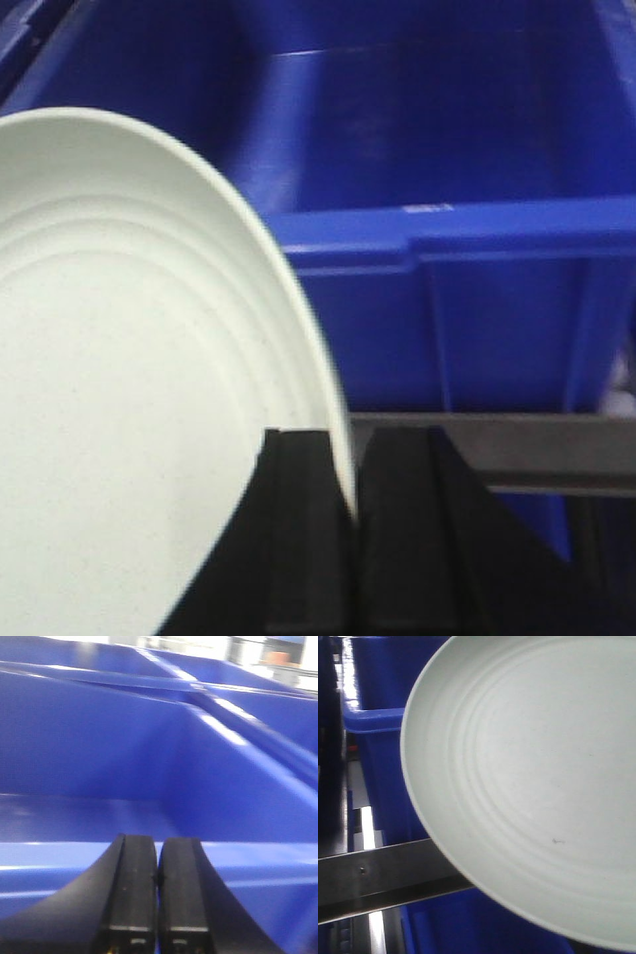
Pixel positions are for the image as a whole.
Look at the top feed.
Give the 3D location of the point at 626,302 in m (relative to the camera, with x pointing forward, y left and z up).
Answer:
(0.288, -0.138, 0.007)

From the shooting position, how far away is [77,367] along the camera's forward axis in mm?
176

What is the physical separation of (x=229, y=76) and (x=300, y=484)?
0.641m

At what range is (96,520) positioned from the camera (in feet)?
0.545

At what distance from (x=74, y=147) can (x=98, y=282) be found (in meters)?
0.035

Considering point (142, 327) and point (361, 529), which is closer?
point (361, 529)

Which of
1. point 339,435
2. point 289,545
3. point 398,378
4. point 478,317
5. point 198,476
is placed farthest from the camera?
point 398,378

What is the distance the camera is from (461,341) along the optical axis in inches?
12.81

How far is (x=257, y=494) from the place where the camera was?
9.6cm

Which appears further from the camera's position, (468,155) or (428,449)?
(468,155)

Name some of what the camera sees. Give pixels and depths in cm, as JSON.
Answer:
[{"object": "green plate", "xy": [104, 398], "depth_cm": 17.1}, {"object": "blue bin", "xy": [486, 159], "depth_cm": 54.1}, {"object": "metal shelf rail", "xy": [594, 451], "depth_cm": 36.7}]

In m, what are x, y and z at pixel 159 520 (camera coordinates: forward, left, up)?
(0.156, 0.036, -0.047)

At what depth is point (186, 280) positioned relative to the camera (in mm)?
163

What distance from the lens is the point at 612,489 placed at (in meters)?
0.370

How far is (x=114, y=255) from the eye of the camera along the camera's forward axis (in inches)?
6.86

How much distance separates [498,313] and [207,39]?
17.90 inches

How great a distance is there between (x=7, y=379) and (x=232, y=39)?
1.898ft

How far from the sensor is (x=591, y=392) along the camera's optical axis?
1.187 feet
